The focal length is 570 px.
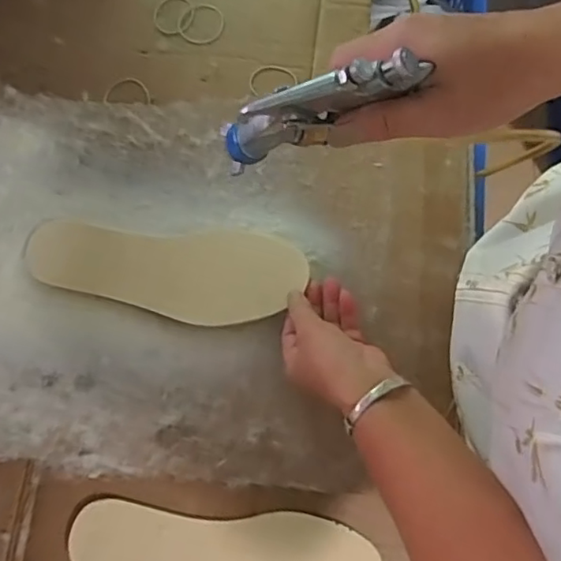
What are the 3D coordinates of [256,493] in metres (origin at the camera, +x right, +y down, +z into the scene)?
(-0.019, 0.182, 0.538)

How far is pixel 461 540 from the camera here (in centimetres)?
35.4

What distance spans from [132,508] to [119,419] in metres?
0.077

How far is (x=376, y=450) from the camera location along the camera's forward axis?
0.404m

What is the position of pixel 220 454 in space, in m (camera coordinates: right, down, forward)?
(-0.051, 0.149, 0.539)

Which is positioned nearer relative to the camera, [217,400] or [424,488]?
[424,488]

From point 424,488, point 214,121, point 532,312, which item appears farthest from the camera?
point 214,121

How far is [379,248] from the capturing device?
55.7 cm

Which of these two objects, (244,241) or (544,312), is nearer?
(544,312)

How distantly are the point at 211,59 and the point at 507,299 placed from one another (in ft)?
1.346

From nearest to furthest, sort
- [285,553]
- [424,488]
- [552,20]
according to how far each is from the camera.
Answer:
[552,20]
[424,488]
[285,553]

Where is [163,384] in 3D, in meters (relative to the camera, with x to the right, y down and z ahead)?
(-0.105, 0.091, 0.550)

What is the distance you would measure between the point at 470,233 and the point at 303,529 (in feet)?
1.017

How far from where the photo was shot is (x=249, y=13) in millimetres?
614

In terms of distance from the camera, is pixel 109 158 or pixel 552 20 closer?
pixel 552 20

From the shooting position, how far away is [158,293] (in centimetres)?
55.0

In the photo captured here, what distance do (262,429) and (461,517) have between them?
8.59 inches

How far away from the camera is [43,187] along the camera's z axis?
0.585 m

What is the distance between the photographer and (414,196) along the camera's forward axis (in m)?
0.564

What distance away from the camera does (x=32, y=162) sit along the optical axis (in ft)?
1.933

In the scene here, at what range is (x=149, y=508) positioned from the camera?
546mm

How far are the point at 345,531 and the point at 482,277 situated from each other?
0.847ft

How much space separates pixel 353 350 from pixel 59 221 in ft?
1.051
